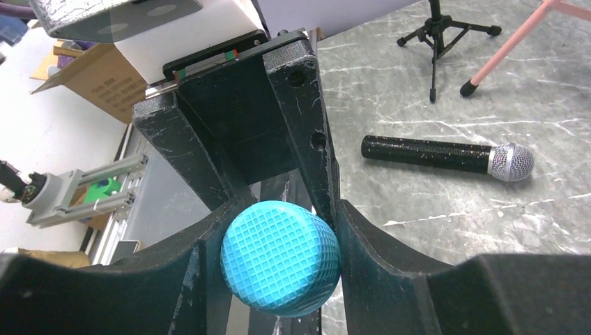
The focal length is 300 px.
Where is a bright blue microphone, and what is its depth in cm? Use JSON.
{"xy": [279, 244], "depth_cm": 10.2}
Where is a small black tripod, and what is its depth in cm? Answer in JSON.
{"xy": [438, 22], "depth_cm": 49.6}
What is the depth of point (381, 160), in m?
0.510
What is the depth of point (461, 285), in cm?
3.7
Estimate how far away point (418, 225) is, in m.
0.431
